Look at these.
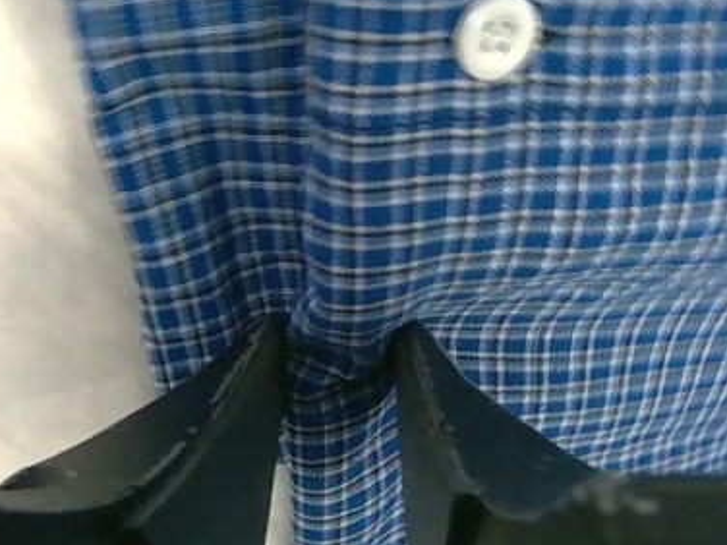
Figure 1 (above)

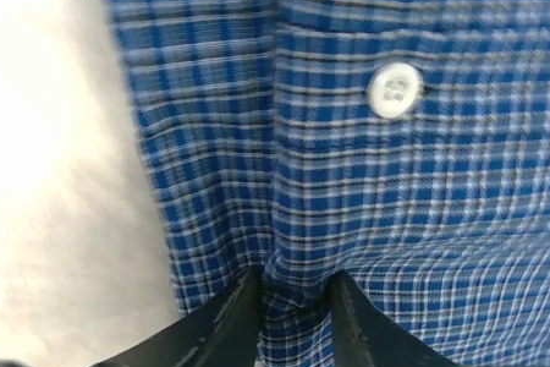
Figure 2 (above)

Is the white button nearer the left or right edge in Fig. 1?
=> Right.
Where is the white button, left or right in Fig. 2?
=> Right.
